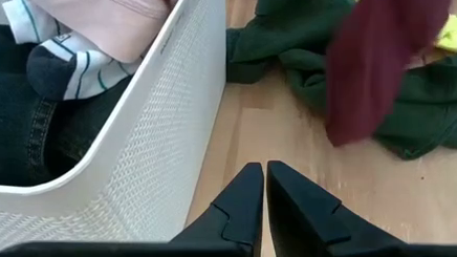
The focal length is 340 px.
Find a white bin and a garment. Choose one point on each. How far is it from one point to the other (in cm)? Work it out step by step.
White bin: at (118, 198), depth ≈ 19.3 cm
Garment: at (72, 71), depth ≈ 23.8 cm
Gap across the image ≈ 9.2 cm
Depth gap = 23.8 − 19.3 = 4.5 cm
Straight-line distance = √(gap across the image² + depth gap²) = √(9.2² + 4.5²) = 10.2 cm
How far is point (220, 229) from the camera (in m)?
0.06
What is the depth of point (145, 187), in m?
0.23
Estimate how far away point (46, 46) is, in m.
0.24
